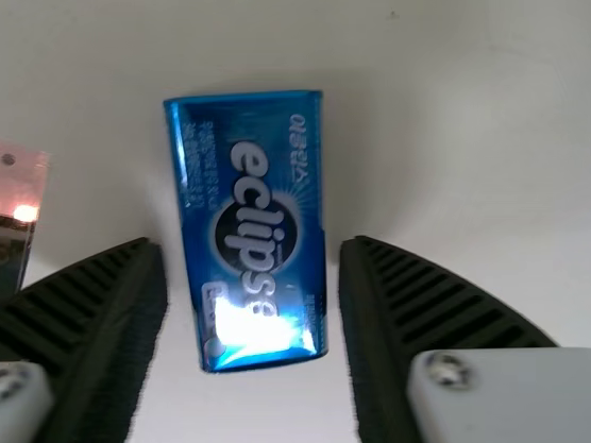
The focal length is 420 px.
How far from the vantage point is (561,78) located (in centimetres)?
12.3

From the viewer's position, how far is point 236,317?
0.111 metres

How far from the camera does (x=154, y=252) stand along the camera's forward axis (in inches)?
4.39

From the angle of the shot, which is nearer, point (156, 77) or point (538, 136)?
point (156, 77)

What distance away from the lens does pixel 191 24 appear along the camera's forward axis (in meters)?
0.101

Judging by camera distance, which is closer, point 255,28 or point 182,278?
point 255,28

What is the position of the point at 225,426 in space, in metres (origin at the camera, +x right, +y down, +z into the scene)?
(-0.025, 0.072, 0.146)

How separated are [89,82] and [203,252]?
2.03 inches

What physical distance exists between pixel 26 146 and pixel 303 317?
8.6cm

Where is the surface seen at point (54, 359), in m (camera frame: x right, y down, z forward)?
(-0.043, 0.025, 0.073)

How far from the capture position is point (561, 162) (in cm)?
13.2

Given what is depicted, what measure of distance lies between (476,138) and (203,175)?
8.2 centimetres

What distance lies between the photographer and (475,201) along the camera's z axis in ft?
0.434

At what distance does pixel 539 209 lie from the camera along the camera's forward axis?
0.137 metres

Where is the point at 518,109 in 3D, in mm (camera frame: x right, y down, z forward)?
(66, -33, 124)

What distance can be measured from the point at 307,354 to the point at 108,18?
102mm

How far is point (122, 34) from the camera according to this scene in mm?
99

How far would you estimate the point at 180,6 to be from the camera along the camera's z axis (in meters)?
0.099

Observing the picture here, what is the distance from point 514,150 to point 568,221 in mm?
34
